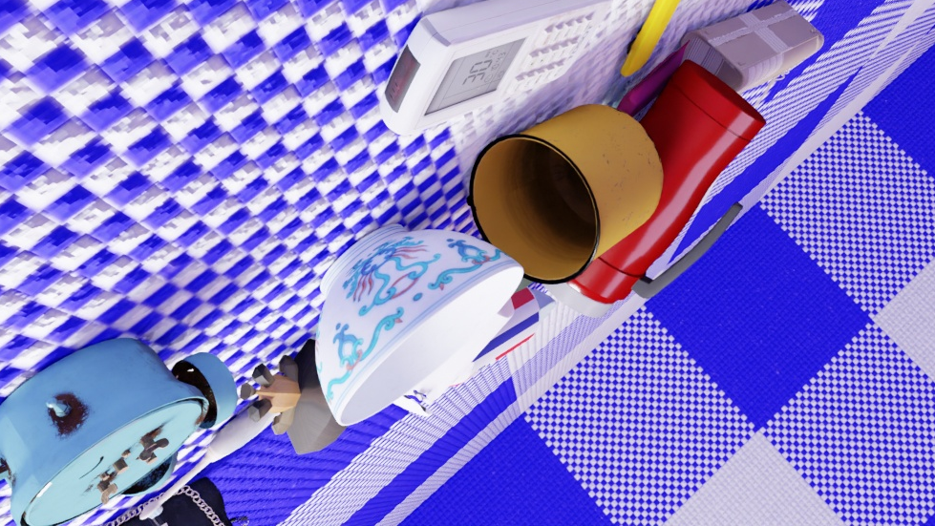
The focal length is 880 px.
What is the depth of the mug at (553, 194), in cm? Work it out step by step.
Opposite edges: (490, 244), (641, 125)
Physical span parallel to the image plane ≈ 13.0 cm
Span in the image = √((641 - 490)² + (244 - 125)²) = 192 px
Depth = focal length · physical span / span in the image = 880 · 13.0 / 192 = 59.6 cm
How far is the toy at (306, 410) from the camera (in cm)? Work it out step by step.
Opposite edges: (281, 358), (337, 439)
Physical span parallel to the image plane ≈ 6.5 cm
Span in the image = √((337 - 281)² + (439 - 358)²) = 98 px
Depth = focal length · physical span / span in the image = 880 · 6.5 / 98 = 58.4 cm
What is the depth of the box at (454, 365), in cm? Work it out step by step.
Opposite edges: (403, 408), (515, 308)
Physical span parallel to the image plane ≈ 11.3 cm
Span in the image = √((515 - 403)² + (408 - 308)²) = 150 px
Depth = focal length · physical span / span in the image = 880 · 11.3 / 150 = 66.3 cm
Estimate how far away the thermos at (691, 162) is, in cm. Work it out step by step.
Opposite edges: (714, 75), (590, 316)
Physical span parallel to the image plane ≈ 20.7 cm
Span in the image = √((714 - 590)² + (316 - 75)²) = 271 px
Depth = focal length · physical span / span in the image = 880 · 20.7 / 271 = 67.2 cm
